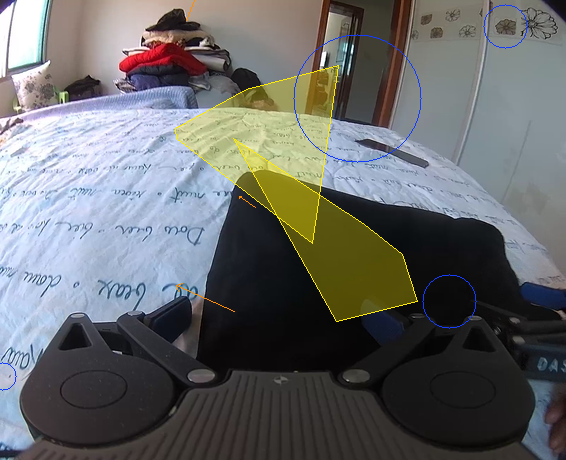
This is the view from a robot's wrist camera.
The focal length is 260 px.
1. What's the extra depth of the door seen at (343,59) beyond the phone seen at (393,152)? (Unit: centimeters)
About 303.9 cm.
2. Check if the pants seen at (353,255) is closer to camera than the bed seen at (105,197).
Yep
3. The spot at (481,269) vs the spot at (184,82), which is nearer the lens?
Closer: the spot at (481,269)
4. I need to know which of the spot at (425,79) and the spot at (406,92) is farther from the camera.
The spot at (406,92) is further.
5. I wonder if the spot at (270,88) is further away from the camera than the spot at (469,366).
Yep
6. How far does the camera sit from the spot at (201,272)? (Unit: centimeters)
Around 17.0 cm.
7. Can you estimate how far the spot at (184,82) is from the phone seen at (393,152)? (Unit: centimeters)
Just about 181.2 cm.
